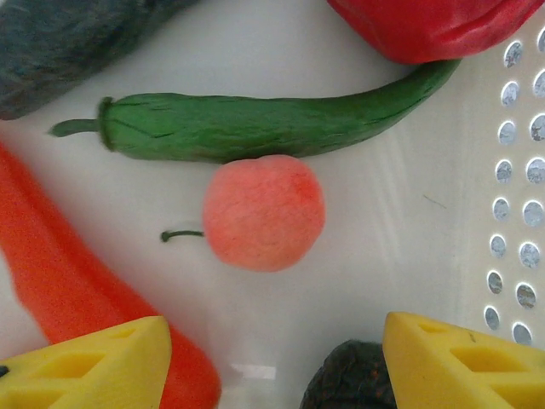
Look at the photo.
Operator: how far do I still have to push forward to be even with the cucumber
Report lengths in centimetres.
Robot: 5.4
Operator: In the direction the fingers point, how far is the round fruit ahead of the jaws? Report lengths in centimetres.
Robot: 2.6
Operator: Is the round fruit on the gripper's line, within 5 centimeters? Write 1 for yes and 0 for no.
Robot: 1
